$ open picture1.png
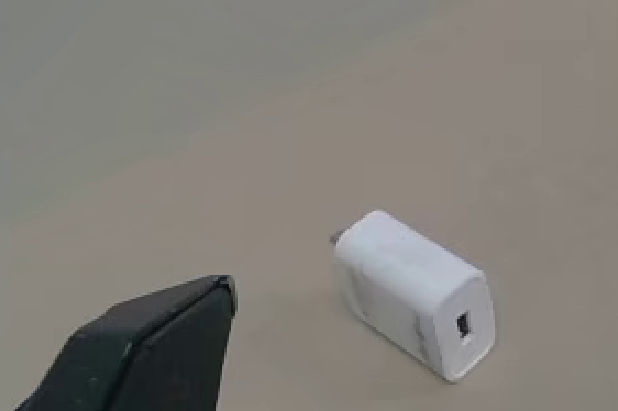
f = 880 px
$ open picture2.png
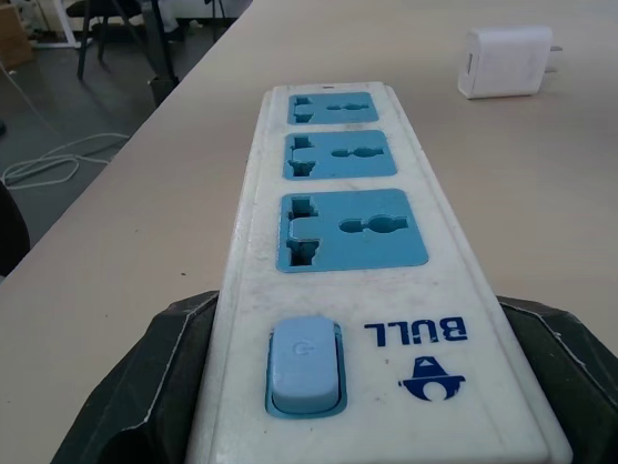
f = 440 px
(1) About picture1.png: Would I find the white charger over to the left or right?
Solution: Right
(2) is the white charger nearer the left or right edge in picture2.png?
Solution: Right
